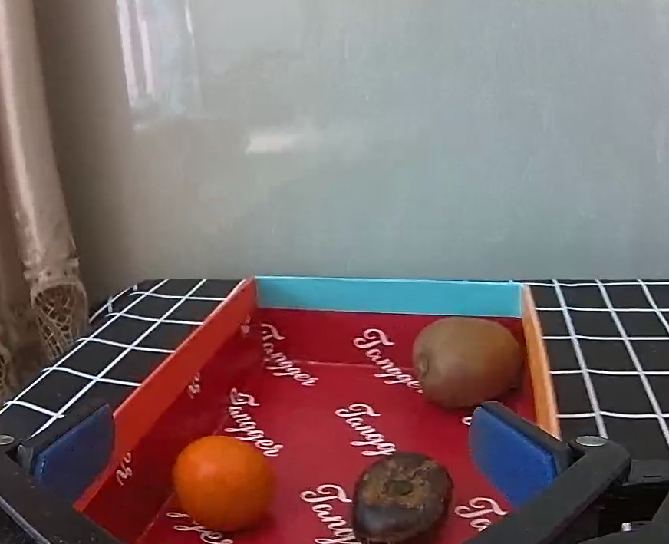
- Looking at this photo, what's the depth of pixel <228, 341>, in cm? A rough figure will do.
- Around 32 centimeters.
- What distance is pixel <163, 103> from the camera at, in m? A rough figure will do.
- Close to 0.54 meters.
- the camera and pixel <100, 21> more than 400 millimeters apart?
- Yes
